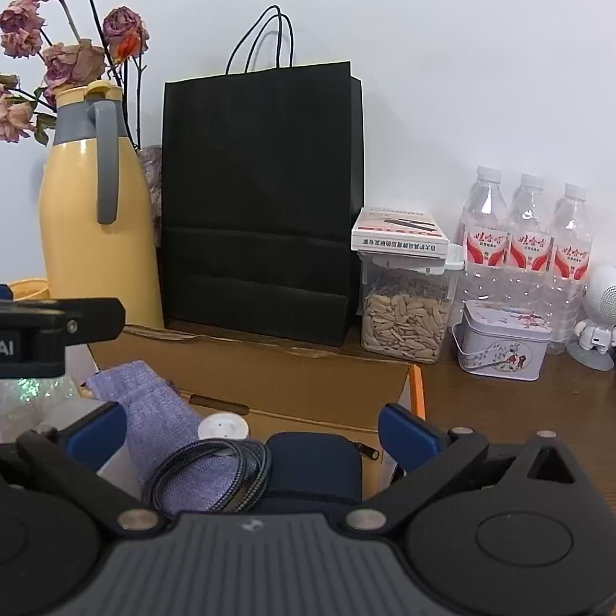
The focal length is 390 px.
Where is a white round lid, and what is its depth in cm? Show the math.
Location: (219, 426)
Edges: (199, 425), (248, 426)
Size in pixels = sqrt((248 - 199)^2 + (426 - 425)^2) = 49 px
Real size ≈ 4.0 cm
Distance from the camera = focal length * real size / size in pixels = 390 * 4.0 / 49 = 31.8 cm
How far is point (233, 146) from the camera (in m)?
0.440
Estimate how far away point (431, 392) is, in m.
0.365
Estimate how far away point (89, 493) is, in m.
0.061
